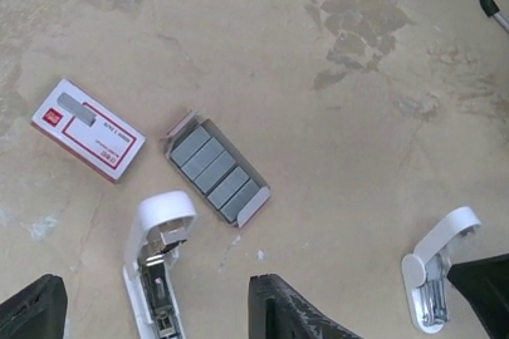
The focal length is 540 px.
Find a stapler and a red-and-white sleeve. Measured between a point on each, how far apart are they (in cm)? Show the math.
Stapler: at (162, 296), depth: about 34.3 cm
Red-and-white sleeve: at (86, 129), depth: about 35.7 cm
Gap across the image: about 11.9 cm
Depth gap = 35.7 - 34.3 = 1.4 cm
Straight-line distance = sqrt(gap across the image^2 + depth gap^2) = sqrt(11.9^2 + 1.4^2) = 12.0 cm
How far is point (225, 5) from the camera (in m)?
0.415
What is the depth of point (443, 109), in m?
0.464
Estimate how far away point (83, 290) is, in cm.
36.0
